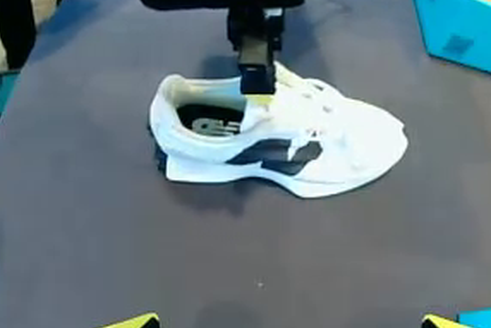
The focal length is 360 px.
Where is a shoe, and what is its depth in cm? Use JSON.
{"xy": [315, 141], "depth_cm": 36.6}
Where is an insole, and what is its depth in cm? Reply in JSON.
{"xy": [217, 121], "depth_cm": 38.9}
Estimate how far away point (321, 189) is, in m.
0.415
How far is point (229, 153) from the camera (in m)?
0.347
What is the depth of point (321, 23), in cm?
52.8
